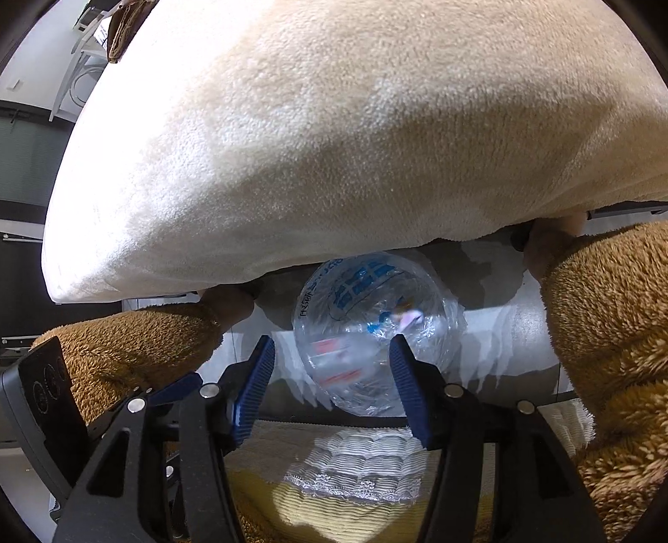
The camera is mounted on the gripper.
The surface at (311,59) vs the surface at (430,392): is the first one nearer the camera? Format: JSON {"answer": true}
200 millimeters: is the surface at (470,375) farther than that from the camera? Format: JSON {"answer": true}
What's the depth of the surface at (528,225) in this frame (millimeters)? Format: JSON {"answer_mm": 313}
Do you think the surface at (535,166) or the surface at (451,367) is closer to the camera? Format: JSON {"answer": "surface at (535,166)"}
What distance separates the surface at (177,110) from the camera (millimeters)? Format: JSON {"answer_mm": 66}
